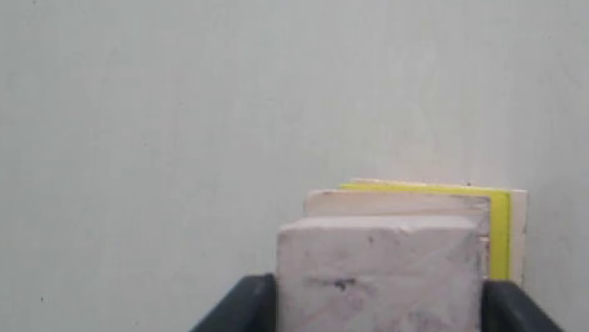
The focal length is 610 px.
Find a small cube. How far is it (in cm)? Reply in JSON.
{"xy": [378, 291], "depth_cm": 11.9}
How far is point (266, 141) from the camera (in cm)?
36.9
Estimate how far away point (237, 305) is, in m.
0.099
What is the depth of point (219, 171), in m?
0.372
